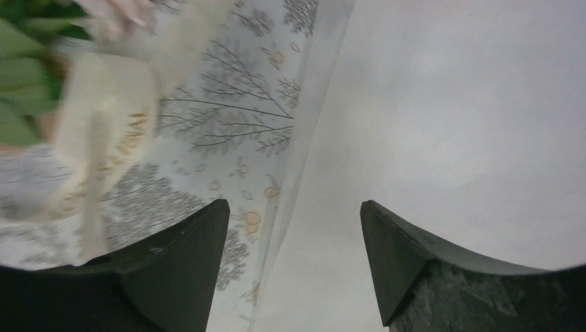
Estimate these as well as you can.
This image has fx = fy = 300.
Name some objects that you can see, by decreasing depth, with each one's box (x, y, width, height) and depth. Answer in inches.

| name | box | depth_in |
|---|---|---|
| white paper sheet | [253, 0, 333, 332] | 9.0 |
| floral print wrapping paper | [0, 0, 318, 331] | 8.3 |
| cream ribbon | [23, 0, 213, 222] | 7.9 |
| flower bouquet | [0, 0, 89, 154] | 7.0 |

